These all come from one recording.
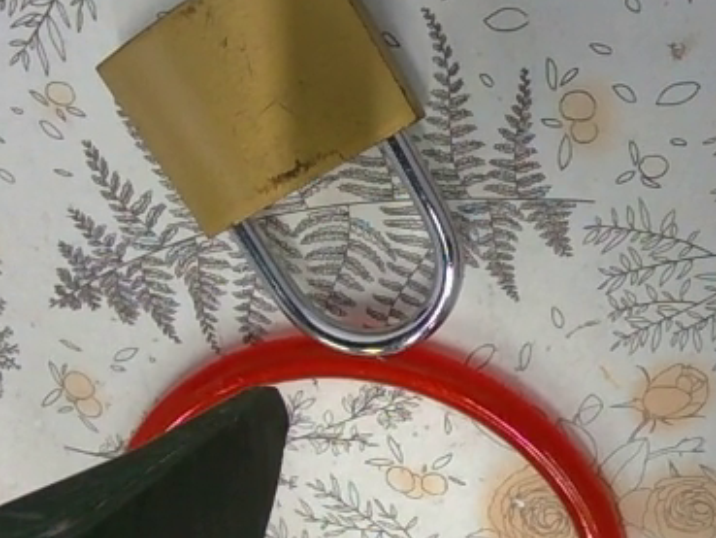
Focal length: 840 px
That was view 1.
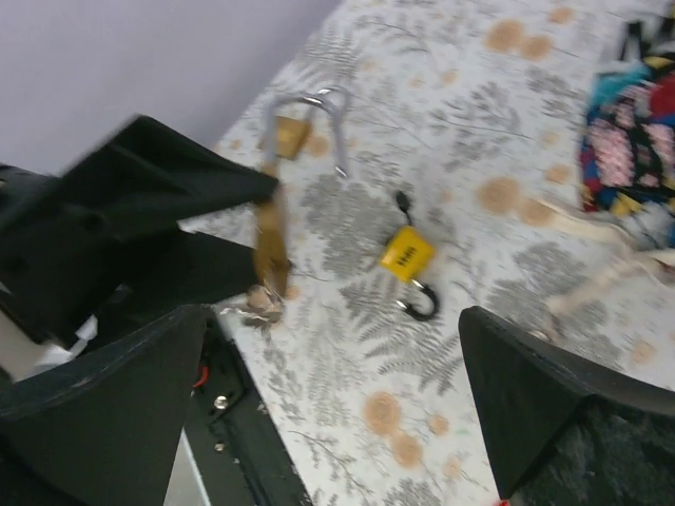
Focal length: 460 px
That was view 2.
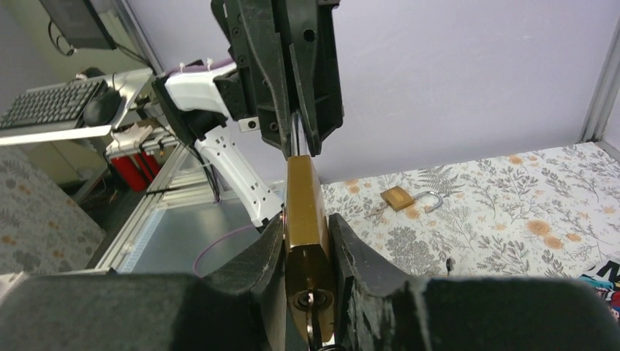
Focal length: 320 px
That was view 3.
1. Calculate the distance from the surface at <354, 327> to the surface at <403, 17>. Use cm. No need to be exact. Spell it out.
Seventy-three centimetres.
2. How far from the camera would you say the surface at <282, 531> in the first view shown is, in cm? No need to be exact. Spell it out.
Twenty-eight centimetres.
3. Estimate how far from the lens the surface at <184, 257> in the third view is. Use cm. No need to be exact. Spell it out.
Seventy-eight centimetres.
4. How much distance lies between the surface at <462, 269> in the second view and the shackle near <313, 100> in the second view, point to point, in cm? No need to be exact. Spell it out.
Thirty-one centimetres.
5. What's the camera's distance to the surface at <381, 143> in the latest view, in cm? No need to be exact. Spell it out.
Eighty-six centimetres.
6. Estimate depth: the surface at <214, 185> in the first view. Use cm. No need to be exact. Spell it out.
Twenty-two centimetres.
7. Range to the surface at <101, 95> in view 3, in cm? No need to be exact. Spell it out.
Sixty-six centimetres.
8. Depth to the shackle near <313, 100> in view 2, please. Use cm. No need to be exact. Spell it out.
Sixty centimetres.
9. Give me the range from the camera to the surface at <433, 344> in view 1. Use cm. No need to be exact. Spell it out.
Twenty-four centimetres.
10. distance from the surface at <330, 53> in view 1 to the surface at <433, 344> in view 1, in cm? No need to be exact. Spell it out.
Eight centimetres.
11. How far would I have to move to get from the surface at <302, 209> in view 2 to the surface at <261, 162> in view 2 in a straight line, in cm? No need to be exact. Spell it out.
Eleven centimetres.
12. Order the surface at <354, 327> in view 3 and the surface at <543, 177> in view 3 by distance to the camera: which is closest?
The surface at <354, 327> in view 3.
